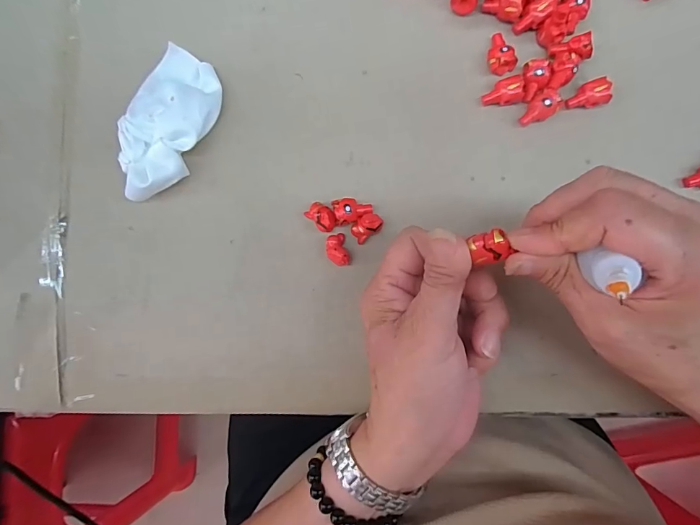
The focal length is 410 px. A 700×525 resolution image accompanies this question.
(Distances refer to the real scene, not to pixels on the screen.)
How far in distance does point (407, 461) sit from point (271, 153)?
20.0 centimetres

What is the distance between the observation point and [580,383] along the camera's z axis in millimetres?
281

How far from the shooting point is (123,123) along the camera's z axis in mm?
248

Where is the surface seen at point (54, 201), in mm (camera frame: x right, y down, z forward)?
(-199, -41, 270)

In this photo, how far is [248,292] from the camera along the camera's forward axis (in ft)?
0.882

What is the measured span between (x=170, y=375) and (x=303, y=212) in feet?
0.463

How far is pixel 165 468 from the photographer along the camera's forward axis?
810 millimetres

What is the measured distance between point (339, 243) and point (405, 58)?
0.134m

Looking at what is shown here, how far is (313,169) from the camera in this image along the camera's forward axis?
0.888 ft

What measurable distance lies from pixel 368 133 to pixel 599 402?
0.237 metres

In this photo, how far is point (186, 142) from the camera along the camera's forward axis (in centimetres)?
25.4

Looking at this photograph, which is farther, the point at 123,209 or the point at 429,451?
the point at 123,209

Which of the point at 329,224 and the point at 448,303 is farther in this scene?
the point at 329,224

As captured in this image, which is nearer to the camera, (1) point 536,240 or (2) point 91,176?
(1) point 536,240

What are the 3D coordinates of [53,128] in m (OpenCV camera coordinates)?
(-0.201, -0.091, 0.272)

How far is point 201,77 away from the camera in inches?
10.41

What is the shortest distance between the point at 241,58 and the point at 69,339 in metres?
0.221

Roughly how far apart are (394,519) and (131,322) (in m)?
0.204

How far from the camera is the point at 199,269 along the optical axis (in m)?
0.267

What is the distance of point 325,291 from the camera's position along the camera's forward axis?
27.0cm

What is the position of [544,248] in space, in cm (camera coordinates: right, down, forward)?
(8.8, -0.6, 18.8)
